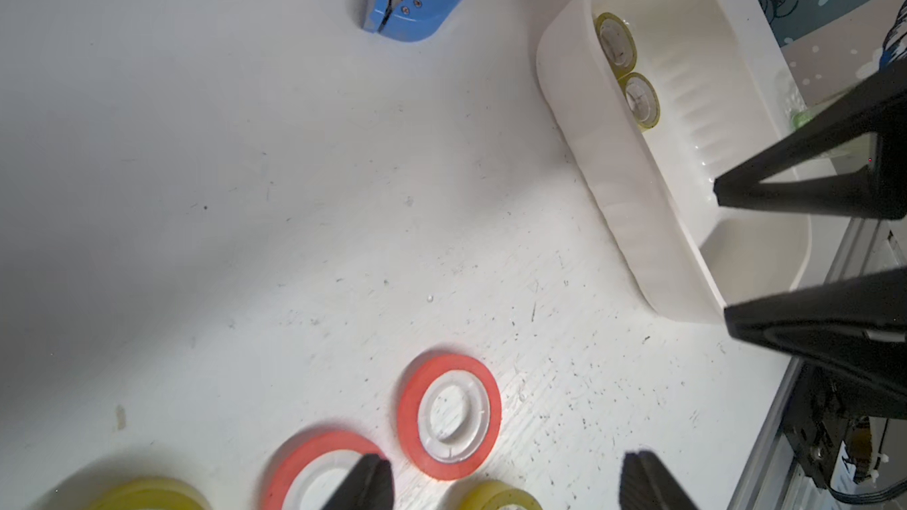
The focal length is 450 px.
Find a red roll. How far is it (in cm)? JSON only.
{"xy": [453, 455], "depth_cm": 22.4}
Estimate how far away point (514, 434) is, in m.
0.248
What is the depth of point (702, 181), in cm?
39.5
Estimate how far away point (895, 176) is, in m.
0.162
